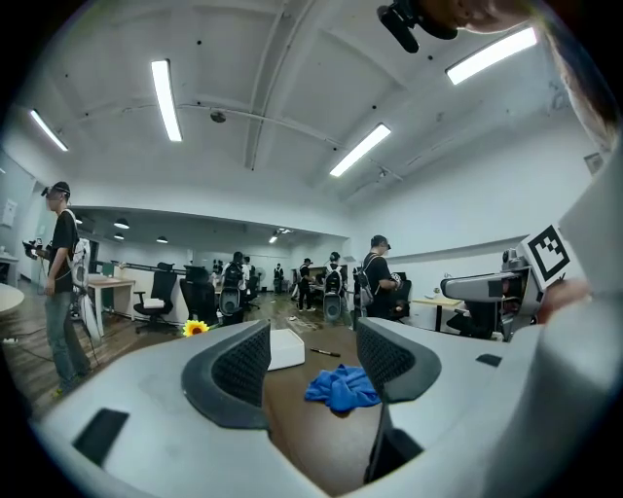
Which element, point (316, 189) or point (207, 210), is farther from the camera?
point (316, 189)

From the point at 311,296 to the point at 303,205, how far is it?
2.712m

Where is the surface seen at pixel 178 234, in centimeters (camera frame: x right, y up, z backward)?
(-446.9, 47.6, -382.4)

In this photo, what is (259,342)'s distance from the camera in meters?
0.076

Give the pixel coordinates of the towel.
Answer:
(342,386)

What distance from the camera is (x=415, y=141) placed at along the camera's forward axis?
6.061 feet

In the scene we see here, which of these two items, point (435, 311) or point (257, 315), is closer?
point (435, 311)

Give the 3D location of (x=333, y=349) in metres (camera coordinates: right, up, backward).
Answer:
(0.090, -0.483, -0.625)

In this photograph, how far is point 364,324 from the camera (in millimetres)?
83

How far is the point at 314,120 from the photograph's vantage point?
6.159 ft

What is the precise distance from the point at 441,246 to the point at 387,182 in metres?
1.690

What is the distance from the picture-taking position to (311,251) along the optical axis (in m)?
5.488

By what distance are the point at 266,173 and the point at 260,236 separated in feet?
8.595

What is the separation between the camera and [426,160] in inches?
78.20

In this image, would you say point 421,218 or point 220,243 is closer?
point 421,218

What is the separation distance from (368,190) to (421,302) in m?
2.612

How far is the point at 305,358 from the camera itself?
545mm

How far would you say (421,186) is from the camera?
2.257 m
